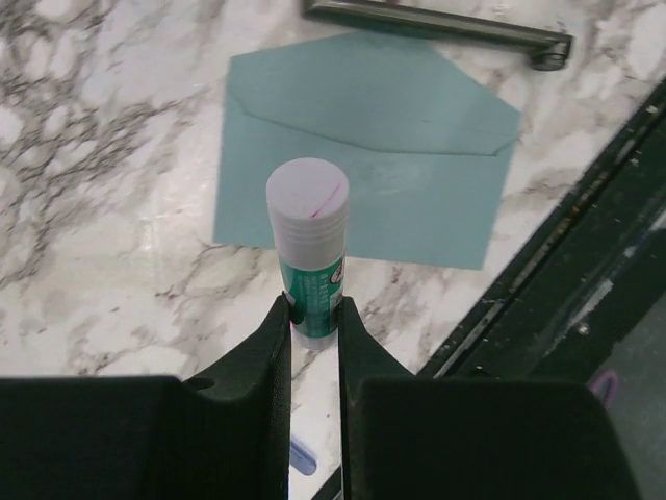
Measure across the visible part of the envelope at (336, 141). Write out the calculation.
Physical span ~ 21.8 cm
Endpoints: (224, 130), (508, 160)
Span in pixels = sqrt((508 - 224)**2 + (160 - 130)**2) = 286 px
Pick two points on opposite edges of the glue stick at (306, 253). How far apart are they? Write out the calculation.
Physical span ~ 1.8 cm
Endpoints: (278, 253), (344, 253)
Span in pixels = 344 - 278 = 66 px
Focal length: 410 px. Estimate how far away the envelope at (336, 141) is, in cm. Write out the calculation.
Distance = focal length * physical span / span in pixels = 410 * 21.8 / 286 = 31.3 cm
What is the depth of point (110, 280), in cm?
29.7
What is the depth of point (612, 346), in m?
0.390
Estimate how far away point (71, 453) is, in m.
0.030
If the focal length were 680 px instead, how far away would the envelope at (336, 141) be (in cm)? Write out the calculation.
Distance = focal length * physical span / span in pixels = 680 * 21.8 / 286 = 51.8 cm
